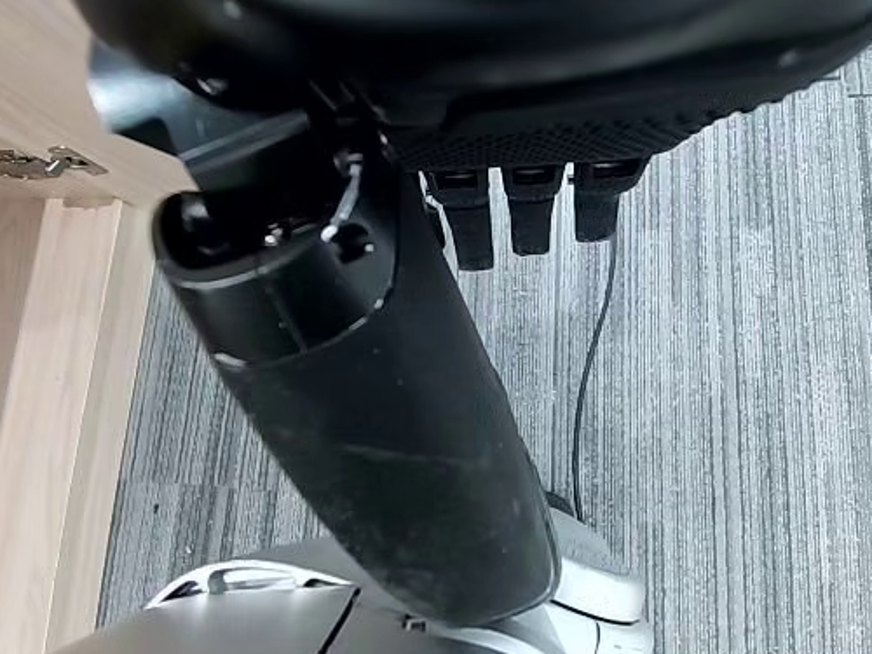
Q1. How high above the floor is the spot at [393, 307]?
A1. 0.504 m

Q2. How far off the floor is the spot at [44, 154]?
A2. 0.166 m

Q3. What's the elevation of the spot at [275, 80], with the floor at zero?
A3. 0.522 m

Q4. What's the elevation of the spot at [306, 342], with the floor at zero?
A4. 0.507 m

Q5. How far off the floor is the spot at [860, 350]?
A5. 0.000 m

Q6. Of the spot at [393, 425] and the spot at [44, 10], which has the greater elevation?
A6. the spot at [393, 425]

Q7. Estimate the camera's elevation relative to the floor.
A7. 0.567 m

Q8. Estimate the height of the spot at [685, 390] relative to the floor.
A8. 0.000 m

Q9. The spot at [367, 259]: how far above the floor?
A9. 0.509 m

